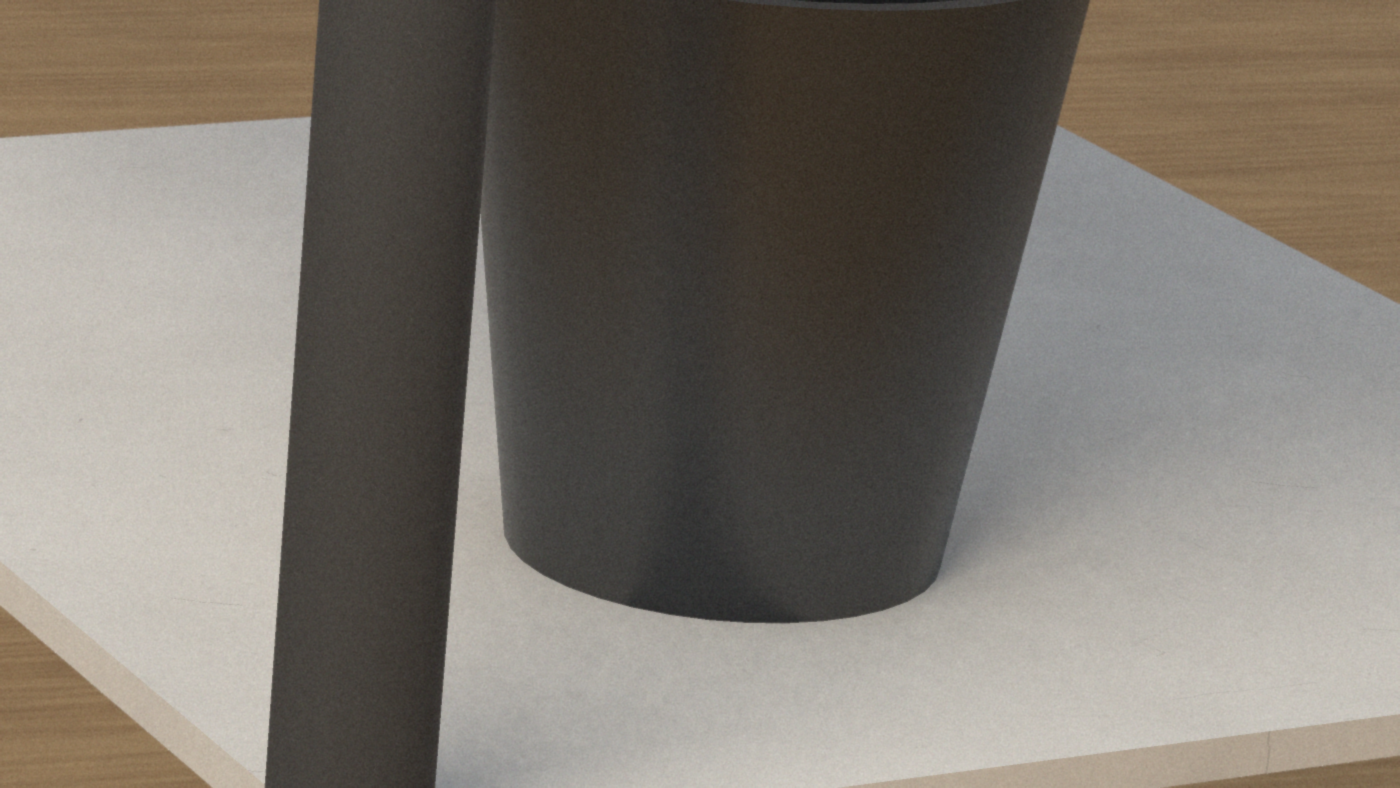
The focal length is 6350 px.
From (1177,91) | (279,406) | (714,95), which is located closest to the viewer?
(714,95)

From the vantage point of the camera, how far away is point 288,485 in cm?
68.9

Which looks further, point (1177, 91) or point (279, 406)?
point (1177, 91)

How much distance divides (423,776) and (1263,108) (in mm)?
1460

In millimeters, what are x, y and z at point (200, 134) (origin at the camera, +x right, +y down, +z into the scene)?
(-76, -40, 969)

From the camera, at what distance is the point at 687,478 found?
0.778 m

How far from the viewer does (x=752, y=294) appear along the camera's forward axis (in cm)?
76.6

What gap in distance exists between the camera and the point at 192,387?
33.63 inches

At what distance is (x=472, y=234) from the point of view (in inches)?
26.75

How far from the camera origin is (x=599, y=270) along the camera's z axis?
2.528ft

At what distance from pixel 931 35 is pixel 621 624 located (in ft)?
0.278

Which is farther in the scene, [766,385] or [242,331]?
[242,331]

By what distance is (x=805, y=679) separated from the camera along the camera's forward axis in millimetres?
769

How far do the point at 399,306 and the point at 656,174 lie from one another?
91 mm

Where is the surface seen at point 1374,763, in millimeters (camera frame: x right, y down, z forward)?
(166, 91, 1562)

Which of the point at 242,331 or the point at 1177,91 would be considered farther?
the point at 1177,91

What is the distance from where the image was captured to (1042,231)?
3.146ft

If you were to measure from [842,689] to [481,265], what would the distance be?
16.8cm

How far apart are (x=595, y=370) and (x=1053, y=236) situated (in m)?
0.193

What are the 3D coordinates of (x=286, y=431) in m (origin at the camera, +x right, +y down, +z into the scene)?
(-0.055, 0.005, 0.840)

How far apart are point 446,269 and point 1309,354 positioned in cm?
26.1

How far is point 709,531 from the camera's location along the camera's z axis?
0.780 m

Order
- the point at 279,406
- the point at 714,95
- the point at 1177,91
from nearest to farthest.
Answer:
the point at 714,95, the point at 279,406, the point at 1177,91
